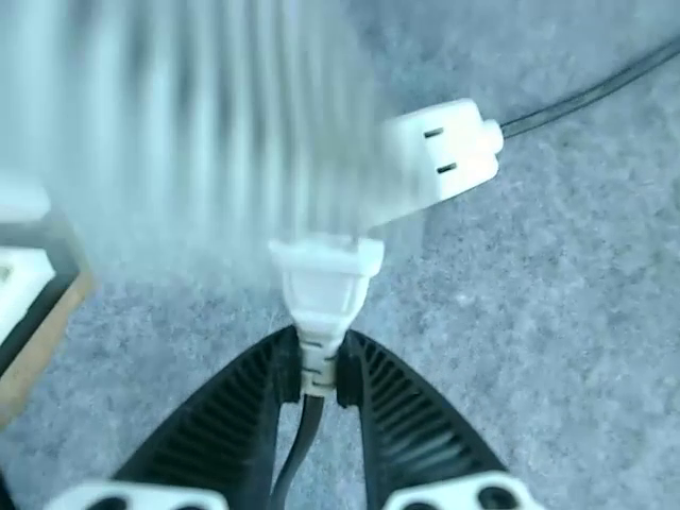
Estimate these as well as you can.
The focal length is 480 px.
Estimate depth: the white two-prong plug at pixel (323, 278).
11.8 centimetres
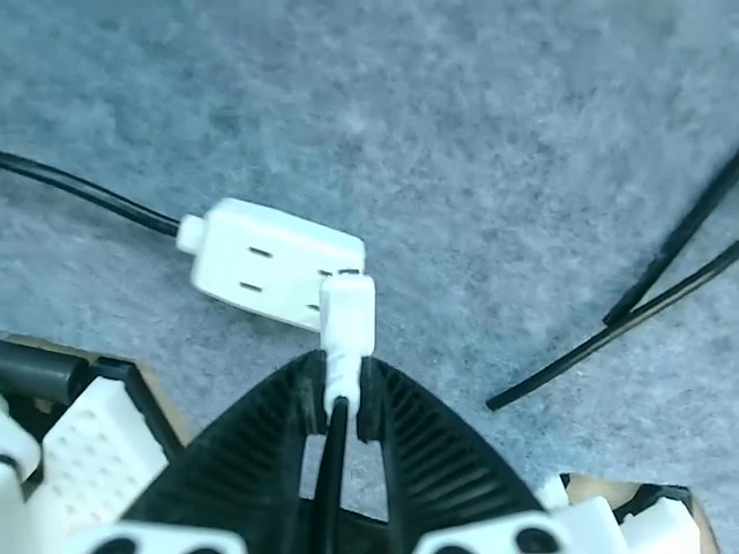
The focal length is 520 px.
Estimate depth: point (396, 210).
16.7 centimetres
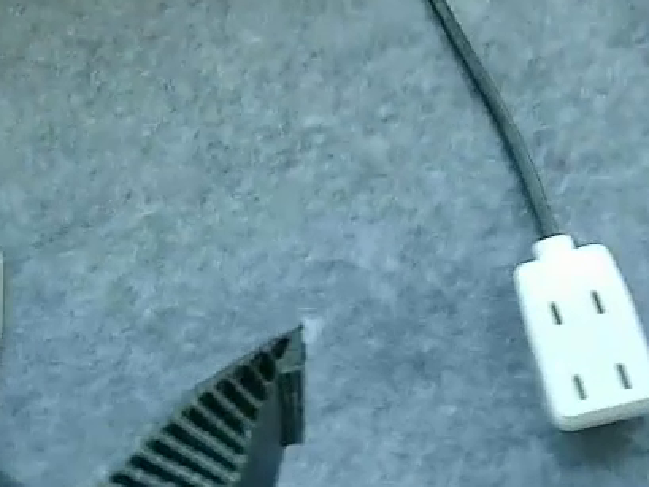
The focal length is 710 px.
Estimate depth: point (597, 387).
19.2 centimetres
